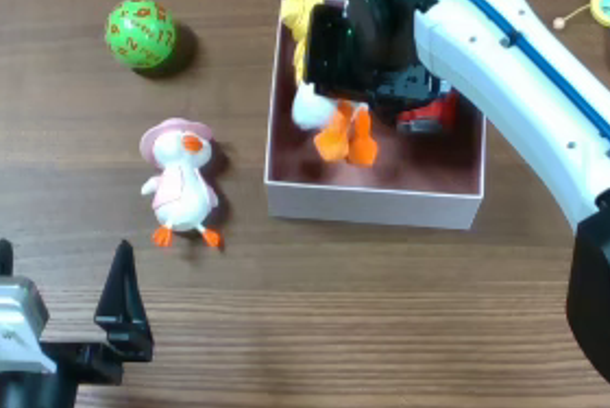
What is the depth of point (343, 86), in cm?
77.8
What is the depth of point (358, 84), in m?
0.782
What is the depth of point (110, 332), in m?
0.703
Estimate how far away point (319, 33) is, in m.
0.781
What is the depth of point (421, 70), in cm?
79.6
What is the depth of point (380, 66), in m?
0.740
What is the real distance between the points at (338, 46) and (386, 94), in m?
0.053
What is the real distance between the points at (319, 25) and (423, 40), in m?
0.191
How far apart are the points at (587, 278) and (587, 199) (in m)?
0.043
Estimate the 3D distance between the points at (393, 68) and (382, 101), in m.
0.060
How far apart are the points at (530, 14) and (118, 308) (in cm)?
33.8
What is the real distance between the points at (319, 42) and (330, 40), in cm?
0.9
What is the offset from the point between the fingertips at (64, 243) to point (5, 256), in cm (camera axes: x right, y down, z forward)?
-4.7, 1.0, 0.8
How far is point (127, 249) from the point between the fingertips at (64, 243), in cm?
5.2
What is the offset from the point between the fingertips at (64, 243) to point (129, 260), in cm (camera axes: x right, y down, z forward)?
5.2, 1.3, -1.1
